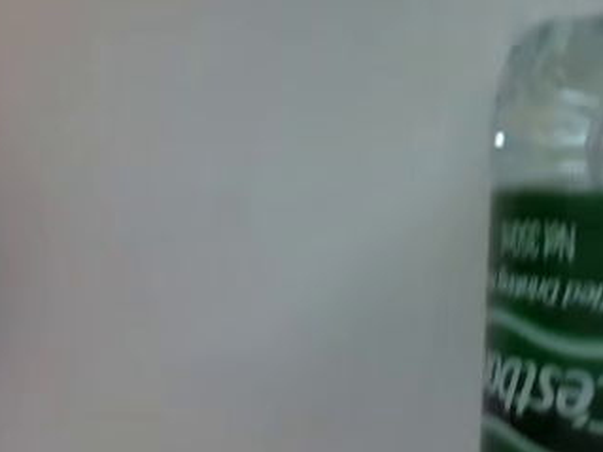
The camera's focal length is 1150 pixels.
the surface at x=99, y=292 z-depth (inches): 9.7
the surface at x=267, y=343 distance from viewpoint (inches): 9.4
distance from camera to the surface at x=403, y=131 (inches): 9.1
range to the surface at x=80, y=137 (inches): 9.8
